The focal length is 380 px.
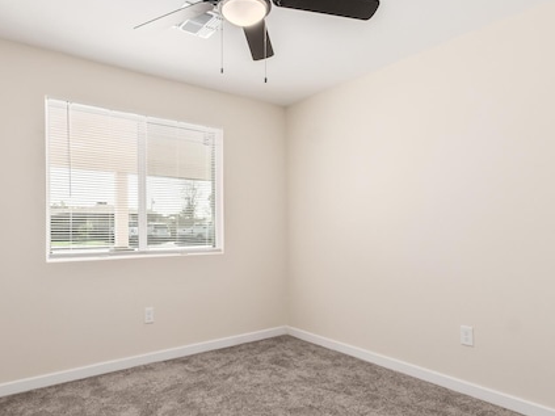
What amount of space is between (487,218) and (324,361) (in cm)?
168

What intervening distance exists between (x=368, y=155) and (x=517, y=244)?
52.0 inches

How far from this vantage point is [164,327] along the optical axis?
10.5 ft

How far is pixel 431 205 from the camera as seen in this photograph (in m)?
2.90

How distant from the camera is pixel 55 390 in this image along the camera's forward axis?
2.51 m

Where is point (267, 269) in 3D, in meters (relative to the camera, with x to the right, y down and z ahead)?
(-0.12, 0.64, 3.95)

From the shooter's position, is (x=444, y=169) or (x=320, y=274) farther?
(x=320, y=274)

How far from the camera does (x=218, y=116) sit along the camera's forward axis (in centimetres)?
366

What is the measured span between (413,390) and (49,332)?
2.61 metres

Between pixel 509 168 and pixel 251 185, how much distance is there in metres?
2.18

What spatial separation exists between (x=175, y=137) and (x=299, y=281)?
6.19ft

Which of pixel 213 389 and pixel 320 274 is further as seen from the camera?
pixel 320 274

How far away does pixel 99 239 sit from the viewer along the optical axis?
2.96 metres

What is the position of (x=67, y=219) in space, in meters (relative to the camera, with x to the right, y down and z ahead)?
(-1.61, 0.09, 2.82)

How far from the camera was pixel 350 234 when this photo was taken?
3465 millimetres

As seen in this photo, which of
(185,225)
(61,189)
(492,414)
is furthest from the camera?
(185,225)

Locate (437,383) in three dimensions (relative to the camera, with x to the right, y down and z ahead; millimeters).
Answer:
(1136, 1265, 2786)

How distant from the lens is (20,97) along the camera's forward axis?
2594 mm

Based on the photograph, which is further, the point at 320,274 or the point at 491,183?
the point at 320,274

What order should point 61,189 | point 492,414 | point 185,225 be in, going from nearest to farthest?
point 492,414 < point 61,189 < point 185,225

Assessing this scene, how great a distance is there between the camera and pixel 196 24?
2.38m

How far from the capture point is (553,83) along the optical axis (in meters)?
2.36

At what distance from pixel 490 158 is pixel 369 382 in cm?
174
